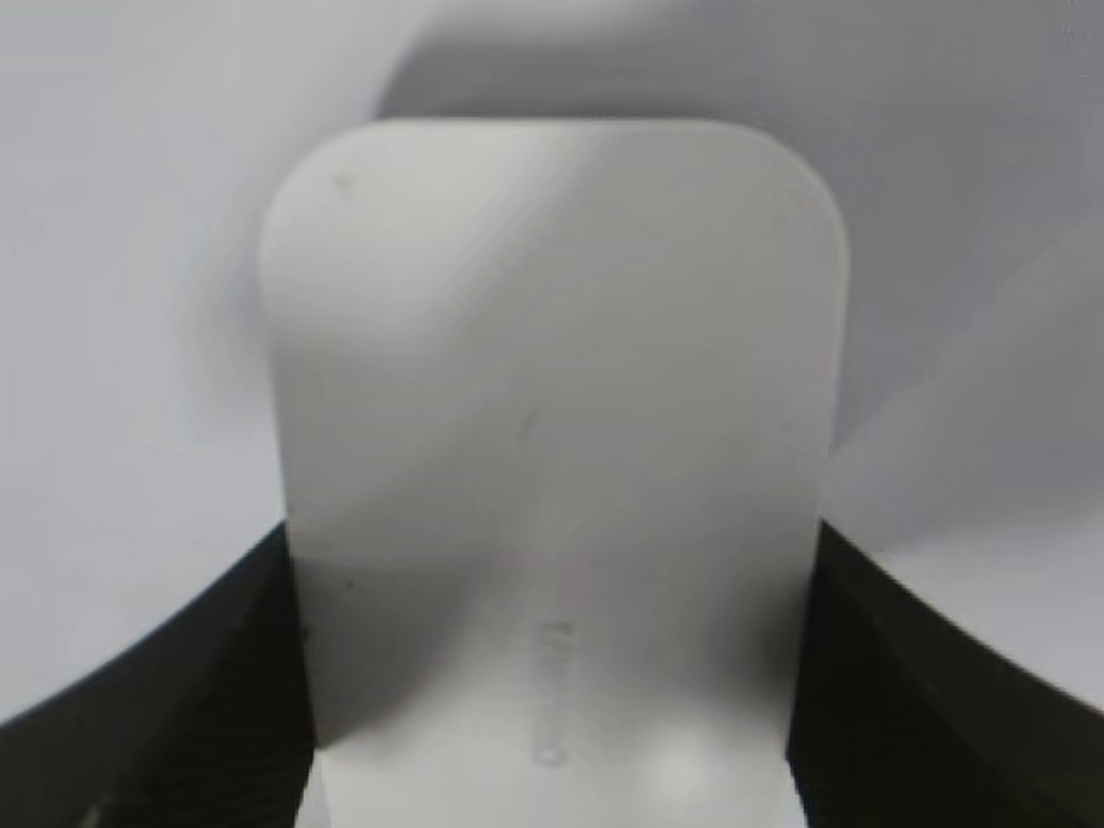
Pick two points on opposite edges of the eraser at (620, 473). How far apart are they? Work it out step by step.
True size ≈ 6.1 cm
Opposite edges: (283, 473), (821, 473)
Size in the image = 821 - 283 = 538 px
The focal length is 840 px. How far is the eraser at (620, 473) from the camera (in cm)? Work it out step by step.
Distance from the camera = focal length × true size / size in the image = 840 × 6.1 / 538 = 9.5 cm
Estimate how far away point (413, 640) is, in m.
0.103
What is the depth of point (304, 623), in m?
0.101
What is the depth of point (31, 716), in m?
0.072
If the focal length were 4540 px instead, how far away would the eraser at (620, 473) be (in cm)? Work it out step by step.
Distance from the camera = focal length × true size / size in the image = 4540 × 6.1 / 538 = 51.5 cm
